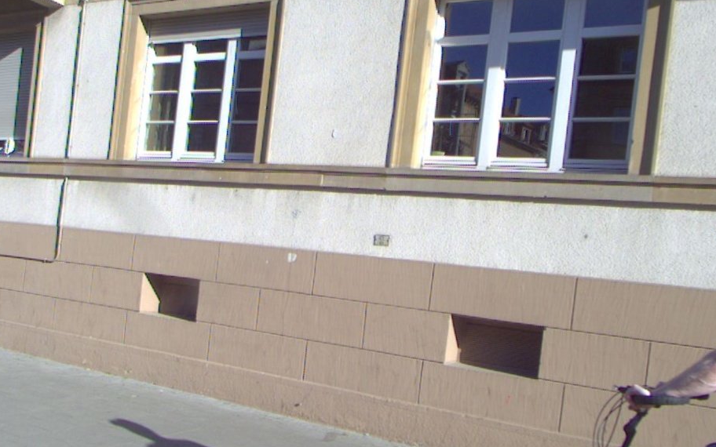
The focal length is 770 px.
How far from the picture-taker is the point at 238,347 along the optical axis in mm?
7758

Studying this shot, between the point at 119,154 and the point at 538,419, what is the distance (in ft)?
17.9

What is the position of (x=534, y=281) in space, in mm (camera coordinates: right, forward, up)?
(1442, 6489, -469)

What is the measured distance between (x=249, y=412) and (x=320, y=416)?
741 millimetres

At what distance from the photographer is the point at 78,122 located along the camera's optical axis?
9243 millimetres

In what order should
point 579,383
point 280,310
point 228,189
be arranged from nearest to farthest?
point 579,383 < point 280,310 < point 228,189

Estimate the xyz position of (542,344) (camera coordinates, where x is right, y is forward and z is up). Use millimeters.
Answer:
(1570, 6670, -1002)

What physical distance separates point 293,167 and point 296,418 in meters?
2.38

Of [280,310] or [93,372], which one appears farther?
[93,372]

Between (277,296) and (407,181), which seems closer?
(407,181)

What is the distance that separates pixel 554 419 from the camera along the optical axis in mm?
6264

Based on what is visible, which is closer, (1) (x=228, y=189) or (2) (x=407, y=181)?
(2) (x=407, y=181)

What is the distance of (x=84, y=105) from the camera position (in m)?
9.26

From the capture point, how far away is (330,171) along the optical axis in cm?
745

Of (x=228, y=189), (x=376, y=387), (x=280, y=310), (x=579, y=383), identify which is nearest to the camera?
(x=579, y=383)

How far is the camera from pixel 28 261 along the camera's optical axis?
939cm

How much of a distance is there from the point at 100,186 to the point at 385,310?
13.0 ft

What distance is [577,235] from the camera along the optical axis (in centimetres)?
641

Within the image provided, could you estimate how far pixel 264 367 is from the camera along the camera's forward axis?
7.60 metres

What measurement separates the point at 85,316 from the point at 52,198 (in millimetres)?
1542

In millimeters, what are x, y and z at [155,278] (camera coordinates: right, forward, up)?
(-2294, 8606, -588)

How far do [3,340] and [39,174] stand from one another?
2097 mm

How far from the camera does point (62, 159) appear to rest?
9.34m
